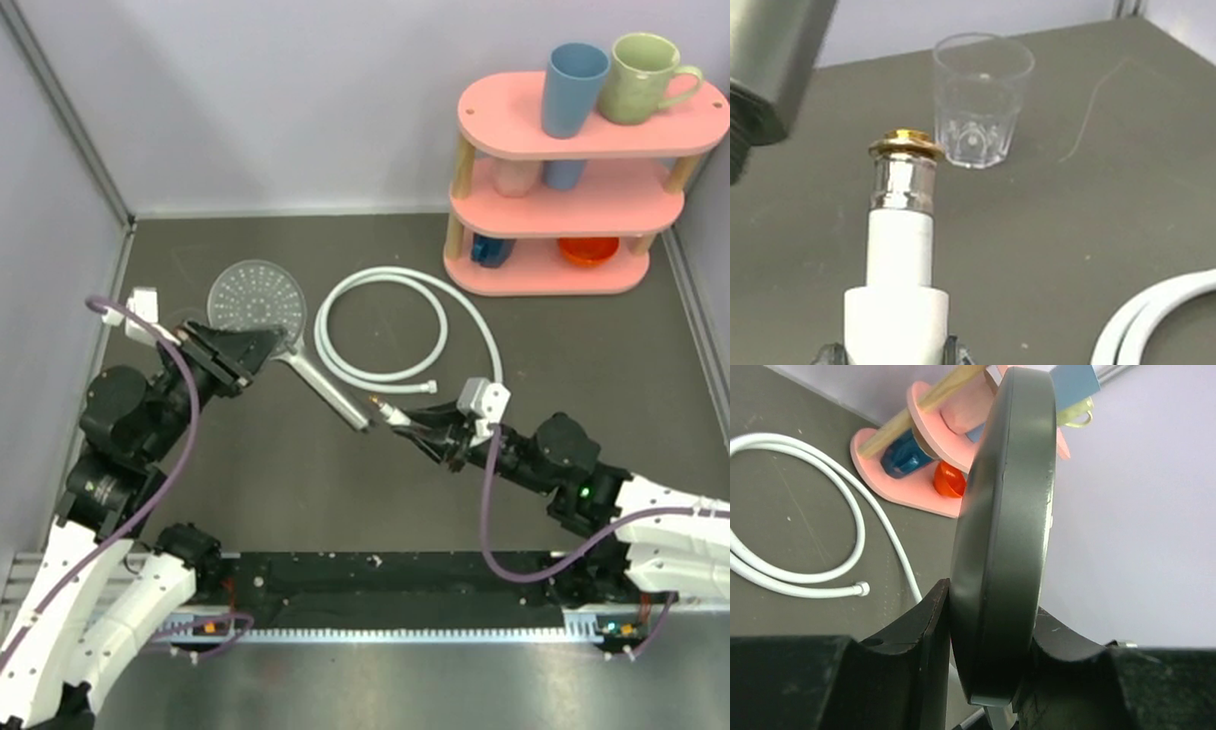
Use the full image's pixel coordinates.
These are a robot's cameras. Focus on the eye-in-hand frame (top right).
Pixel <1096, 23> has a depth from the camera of 0.876 m.
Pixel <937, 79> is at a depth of 0.578 m.
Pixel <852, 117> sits 0.648 m from the camera.
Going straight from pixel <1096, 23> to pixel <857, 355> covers 0.797 m.
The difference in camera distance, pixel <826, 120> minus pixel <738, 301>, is 0.192 m.
